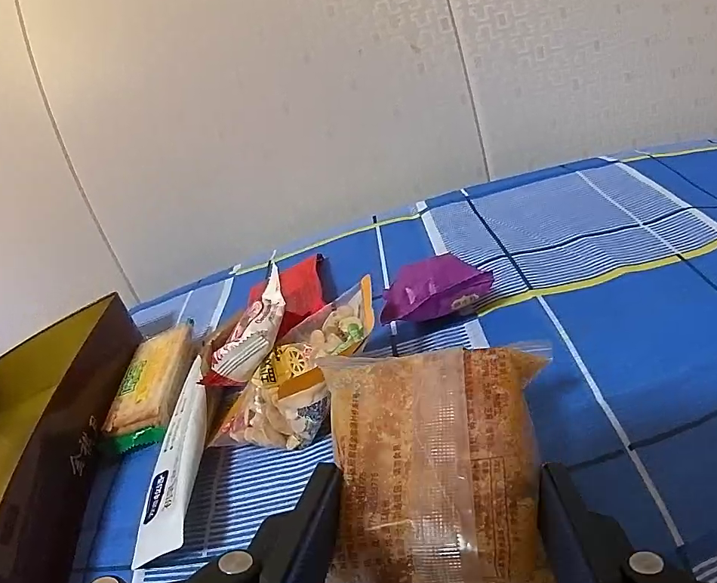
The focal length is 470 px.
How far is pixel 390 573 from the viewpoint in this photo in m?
0.096

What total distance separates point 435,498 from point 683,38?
0.529 metres

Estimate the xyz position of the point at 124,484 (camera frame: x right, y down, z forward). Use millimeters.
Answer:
(-135, 100, 220)

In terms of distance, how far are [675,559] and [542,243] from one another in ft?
0.708

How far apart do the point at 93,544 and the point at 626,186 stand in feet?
1.388

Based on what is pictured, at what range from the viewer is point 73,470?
213 millimetres

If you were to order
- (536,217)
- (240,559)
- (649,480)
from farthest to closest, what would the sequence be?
(536,217)
(649,480)
(240,559)

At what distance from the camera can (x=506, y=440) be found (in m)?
0.107

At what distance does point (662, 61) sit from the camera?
37.3 cm

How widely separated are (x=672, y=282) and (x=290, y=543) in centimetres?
22.6

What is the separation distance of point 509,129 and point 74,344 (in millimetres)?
446

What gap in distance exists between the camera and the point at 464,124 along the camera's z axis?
41.4 centimetres

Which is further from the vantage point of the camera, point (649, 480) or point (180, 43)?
point (180, 43)

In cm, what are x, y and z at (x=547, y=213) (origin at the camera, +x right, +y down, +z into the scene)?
(13.3, -5.9, 31.0)

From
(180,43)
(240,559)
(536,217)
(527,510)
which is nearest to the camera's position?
(240,559)

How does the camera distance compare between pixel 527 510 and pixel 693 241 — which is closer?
pixel 527 510

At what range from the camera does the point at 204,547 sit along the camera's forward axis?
168 millimetres

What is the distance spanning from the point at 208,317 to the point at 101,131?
235mm

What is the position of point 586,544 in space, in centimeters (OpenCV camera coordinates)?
(4.1, 4.7, 6.9)

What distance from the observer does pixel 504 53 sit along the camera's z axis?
380mm

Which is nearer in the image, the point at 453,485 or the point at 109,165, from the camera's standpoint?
the point at 453,485

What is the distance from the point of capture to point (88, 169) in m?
0.411

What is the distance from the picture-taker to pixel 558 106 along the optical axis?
1.325ft
